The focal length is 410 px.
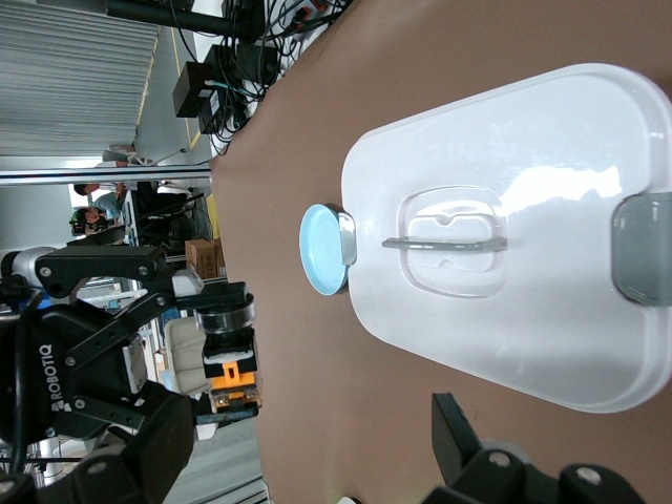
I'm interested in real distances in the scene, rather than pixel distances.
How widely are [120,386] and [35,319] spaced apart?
61mm

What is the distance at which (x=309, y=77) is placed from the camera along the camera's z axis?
2.605ft

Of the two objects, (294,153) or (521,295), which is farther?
(294,153)

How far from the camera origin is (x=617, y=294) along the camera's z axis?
246mm

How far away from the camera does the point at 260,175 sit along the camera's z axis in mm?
1047

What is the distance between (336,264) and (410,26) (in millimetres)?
409

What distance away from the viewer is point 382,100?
62.0cm

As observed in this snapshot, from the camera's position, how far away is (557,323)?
28.2 centimetres

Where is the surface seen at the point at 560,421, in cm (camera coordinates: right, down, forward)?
(24.6, 18.7, 44.7)

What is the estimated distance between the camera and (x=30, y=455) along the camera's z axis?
9.91 inches

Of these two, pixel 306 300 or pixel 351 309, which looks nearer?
pixel 351 309

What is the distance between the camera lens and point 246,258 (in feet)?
3.973

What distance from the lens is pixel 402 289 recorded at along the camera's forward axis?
0.419 m

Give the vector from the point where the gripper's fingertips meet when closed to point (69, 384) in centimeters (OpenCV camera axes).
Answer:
(-14.8, 1.8, 7.4)

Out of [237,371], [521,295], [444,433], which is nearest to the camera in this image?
[444,433]

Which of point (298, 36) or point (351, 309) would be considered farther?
point (298, 36)

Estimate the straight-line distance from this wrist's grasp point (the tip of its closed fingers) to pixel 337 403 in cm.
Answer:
73.2

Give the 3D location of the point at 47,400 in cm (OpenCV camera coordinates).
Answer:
(-17.2, 8.7, 23.8)

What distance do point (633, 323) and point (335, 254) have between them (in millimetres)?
563

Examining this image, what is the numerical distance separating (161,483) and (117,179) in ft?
4.498

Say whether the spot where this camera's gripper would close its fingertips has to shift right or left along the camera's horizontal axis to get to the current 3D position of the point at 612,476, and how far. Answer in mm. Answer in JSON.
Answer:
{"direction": "right", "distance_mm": 75}

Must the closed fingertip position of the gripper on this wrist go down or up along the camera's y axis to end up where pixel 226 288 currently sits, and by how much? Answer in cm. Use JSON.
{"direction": "up", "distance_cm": 4.2}

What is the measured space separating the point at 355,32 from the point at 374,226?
39.3 centimetres

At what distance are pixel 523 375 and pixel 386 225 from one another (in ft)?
0.633

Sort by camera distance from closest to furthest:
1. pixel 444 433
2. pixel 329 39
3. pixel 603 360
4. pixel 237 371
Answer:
pixel 444 433, pixel 237 371, pixel 603 360, pixel 329 39

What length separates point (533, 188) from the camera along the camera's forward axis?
0.935 ft

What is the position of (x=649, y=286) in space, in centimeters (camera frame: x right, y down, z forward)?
(17.7, 1.8, 22.9)
